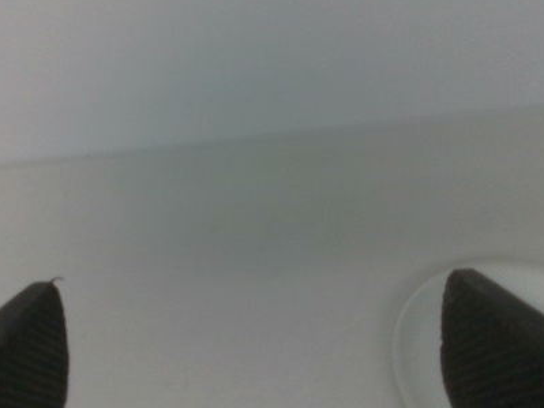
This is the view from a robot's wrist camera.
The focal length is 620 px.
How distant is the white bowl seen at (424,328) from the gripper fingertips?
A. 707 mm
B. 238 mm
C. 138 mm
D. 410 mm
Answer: D
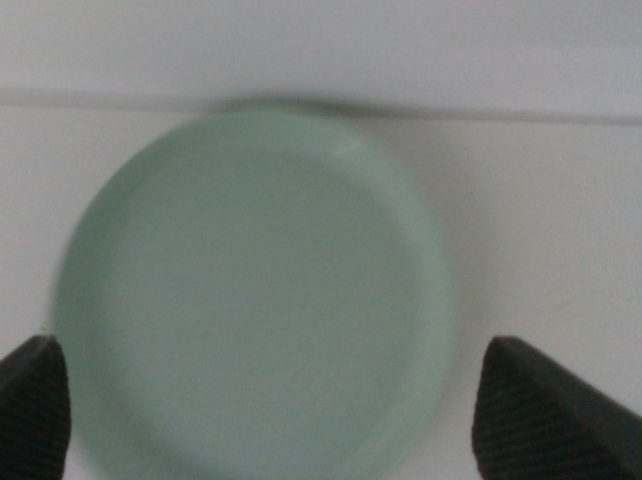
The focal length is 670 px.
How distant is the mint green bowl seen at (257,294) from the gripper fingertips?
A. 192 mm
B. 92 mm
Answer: A
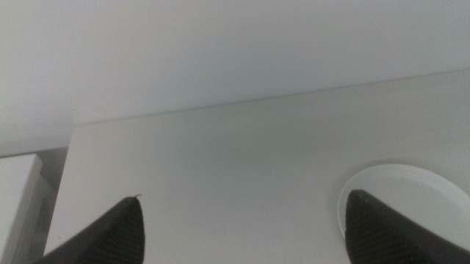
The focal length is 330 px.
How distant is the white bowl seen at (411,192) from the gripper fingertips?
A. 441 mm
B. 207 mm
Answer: A
